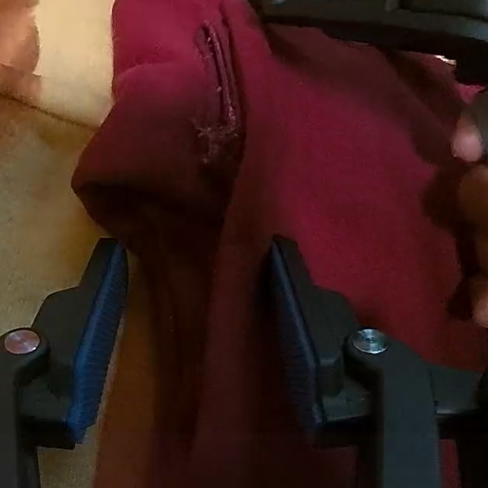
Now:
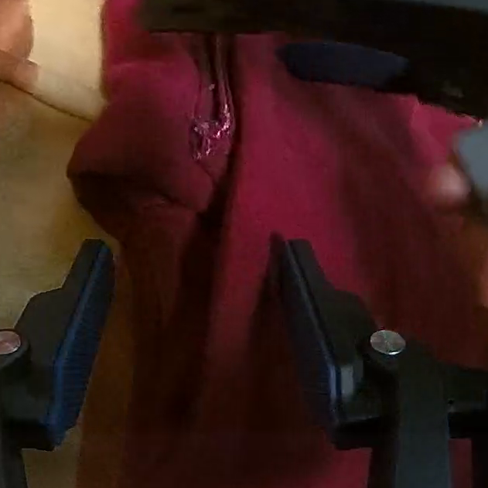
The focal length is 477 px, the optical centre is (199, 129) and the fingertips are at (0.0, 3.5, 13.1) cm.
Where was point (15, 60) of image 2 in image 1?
[18, 74]
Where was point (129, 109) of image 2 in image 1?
[133, 118]
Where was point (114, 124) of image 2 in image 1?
[118, 134]
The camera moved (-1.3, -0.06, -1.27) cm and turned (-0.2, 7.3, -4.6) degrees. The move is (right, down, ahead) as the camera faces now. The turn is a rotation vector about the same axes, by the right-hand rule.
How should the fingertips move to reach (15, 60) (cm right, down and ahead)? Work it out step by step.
In image 1: (18, 74)
Lens distortion: significant, but it mostly cancels in the depth
Without the rotation = (18, 74) rotated by (0.2, -7.3, 4.6) degrees = (-50, 51)
Shift in x = -50 - 15 = -65 px
Pixels from centre = -50 - 199 = -249 px
Depth = (focal length * move right - pixels from centre * move ahead) / shift = (477 * (-1.3) - (-249) * (-1.27)) / (-65) = (-620.1 - 316.23) / (-65) = -936.33 / (-65) = 14.4 cm
Right of the camera ~ -5.9 cm
Down from the camera ~ -2.2 cm
From the fingertips = (right, down, depth) - fingertips = (-5.9, -2.2, 14.4) - (0.0, 3.5, 13.1) = (-5.9, -5.7, 1.3) cm
Is that point where the fingertips would close? no
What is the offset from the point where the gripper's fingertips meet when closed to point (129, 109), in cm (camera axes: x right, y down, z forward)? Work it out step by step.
In image 1: (133, 118)
Lens distortion: small
Without the rotation = (133, 118) rotated by (0.2, -7.3, 4.6) degrees = (71, 108)
Shift in x = 71 - 129 = -58 px
Pixels from centre = 71 - 199 = -128 px
Depth = (focal length * move right - pixels from centre * move ahead) / shift = (477 * (-1.3) - (-128) * (-1.27)) / (-58) = (-620.1 - 162.56) / (-58) = -782.66 / (-58) = 13.5 cm
Right of the camera = (x - centre x) * depth / focal length = (129 - 199) * 13.5 / 477 = -2.0 cm
Down from the camera = (y - centre y) * depth / focal length = (109 - 129) * 13.5 / 477 = -0.6 cm
From the fingertips = (right, down, depth) - fingertips = (-2.0, -0.6, 13.5) - (0.0, 3.5, 13.1) = (-2.0, -4.1, 0.4) cm
Is that point where the fingertips would close? no
